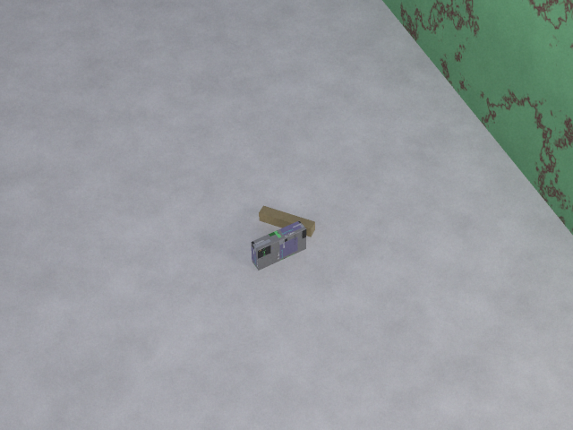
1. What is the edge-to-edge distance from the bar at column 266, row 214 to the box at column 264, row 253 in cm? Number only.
1.2
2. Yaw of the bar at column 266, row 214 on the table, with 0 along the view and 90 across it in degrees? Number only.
66
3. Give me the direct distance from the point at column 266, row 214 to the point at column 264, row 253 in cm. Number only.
8.0
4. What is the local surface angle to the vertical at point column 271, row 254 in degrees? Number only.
0
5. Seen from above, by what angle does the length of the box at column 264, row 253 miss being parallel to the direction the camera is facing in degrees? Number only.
59
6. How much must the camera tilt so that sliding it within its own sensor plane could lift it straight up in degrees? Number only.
46
